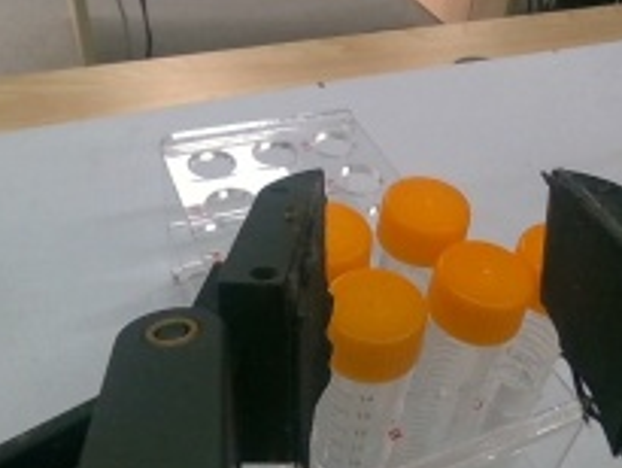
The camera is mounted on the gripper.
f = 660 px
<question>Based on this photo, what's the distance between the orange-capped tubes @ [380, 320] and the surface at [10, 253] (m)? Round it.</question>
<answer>0.23 m.</answer>
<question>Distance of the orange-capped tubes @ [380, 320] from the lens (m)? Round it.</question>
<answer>0.12 m.</answer>
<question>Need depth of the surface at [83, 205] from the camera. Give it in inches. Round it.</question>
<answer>13 in.</answer>
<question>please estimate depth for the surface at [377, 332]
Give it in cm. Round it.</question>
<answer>12 cm.</answer>
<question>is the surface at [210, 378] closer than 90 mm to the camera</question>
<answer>Yes.</answer>
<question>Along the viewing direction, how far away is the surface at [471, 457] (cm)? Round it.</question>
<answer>16 cm.</answer>
